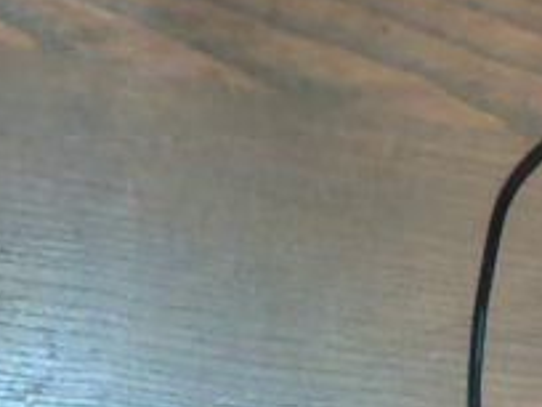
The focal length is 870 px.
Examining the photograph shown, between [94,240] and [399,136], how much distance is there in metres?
0.108

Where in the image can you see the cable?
(482, 336)

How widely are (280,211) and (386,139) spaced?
0.145ft

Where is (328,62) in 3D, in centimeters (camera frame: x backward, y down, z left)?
(-29.4, -4.8, -2.0)

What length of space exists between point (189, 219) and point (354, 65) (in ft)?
0.250

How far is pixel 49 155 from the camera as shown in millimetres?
287

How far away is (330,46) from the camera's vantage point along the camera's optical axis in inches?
11.56

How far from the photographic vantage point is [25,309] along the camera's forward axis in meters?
0.289

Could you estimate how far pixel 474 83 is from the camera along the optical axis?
30.0 centimetres

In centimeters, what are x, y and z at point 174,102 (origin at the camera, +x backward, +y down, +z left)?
(-28.9, -3.3, 3.1)

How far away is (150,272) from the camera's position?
292 millimetres

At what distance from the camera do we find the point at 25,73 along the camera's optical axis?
284 mm

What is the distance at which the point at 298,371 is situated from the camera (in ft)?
0.984

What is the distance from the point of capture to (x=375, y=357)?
0.303 metres

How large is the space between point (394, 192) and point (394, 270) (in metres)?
0.027
